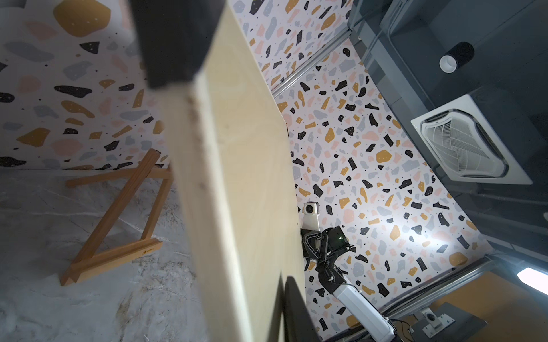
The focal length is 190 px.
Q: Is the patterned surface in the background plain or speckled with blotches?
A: It is speckled with blotches of several colours.
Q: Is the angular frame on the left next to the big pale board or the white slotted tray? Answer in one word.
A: Board
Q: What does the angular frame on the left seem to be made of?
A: It seems to be made of wood.
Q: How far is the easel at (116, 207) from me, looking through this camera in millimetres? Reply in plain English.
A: It's about 354 millimeters away.
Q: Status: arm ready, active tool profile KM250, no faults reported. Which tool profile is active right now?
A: Tool profile KM250
